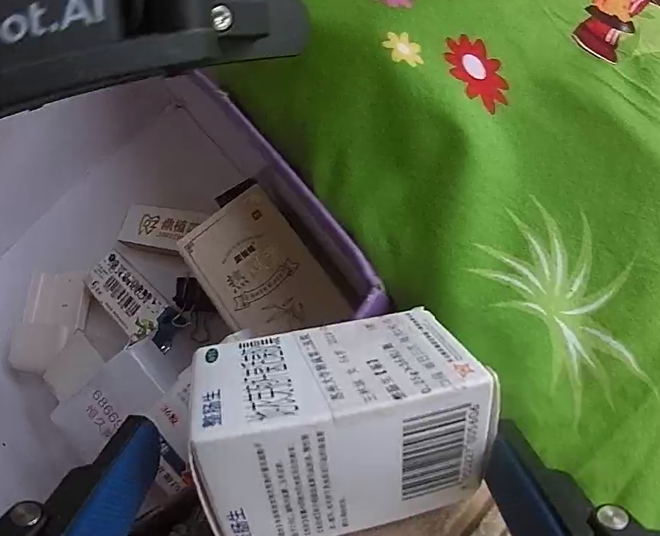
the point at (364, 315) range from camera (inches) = 5.6
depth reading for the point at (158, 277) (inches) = 11.5
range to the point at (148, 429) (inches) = 4.1
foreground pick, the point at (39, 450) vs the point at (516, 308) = point at (516, 308)
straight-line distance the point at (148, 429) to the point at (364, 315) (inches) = 2.8
